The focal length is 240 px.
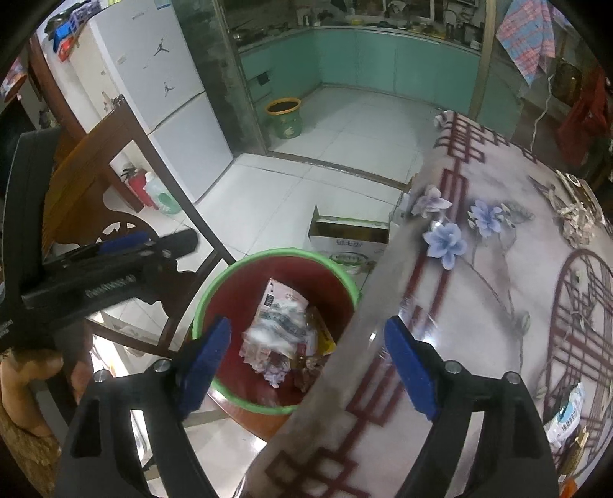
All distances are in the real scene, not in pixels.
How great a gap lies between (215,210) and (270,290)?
1.139 meters

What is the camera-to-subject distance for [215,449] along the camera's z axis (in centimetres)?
71.9

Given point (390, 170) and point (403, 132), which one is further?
point (403, 132)

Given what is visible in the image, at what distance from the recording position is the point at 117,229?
365mm

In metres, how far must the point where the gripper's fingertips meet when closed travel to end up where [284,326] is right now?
0.261

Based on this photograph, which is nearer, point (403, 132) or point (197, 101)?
point (197, 101)

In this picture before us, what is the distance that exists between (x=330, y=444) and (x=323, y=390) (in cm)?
5.7

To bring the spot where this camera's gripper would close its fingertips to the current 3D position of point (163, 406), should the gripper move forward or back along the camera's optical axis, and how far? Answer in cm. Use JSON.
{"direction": "back", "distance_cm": 7.8}

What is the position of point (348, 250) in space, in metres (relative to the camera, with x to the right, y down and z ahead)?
(0.172, -0.031, 0.966)

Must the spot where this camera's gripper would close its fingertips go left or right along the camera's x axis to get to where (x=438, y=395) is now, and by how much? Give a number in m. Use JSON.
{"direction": "right", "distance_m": 0.043}

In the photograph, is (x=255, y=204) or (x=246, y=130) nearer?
(x=255, y=204)

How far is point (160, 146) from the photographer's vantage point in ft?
3.316

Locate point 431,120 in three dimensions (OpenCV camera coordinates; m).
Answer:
(1.095, -1.208, 1.602)

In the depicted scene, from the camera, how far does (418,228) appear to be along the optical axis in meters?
0.265

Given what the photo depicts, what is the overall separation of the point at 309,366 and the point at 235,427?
698mm

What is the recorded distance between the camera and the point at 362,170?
1359 mm

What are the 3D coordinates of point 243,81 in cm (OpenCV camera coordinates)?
(-38.4, -105.7, 108.2)

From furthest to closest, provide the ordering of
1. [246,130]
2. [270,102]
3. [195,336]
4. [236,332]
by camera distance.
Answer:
1. [270,102]
2. [246,130]
3. [236,332]
4. [195,336]

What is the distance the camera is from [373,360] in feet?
0.661

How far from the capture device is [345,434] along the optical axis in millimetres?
170

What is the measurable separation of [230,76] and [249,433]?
1878mm

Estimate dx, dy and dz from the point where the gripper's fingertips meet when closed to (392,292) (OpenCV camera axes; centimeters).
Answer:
(8.7, -0.1, 10.4)

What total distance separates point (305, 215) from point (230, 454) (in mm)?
1238

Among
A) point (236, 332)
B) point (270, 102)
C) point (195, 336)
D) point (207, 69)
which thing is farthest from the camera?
point (270, 102)

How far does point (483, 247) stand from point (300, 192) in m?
1.182

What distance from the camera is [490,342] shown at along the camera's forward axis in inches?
7.25

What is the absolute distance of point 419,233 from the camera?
26.0 centimetres
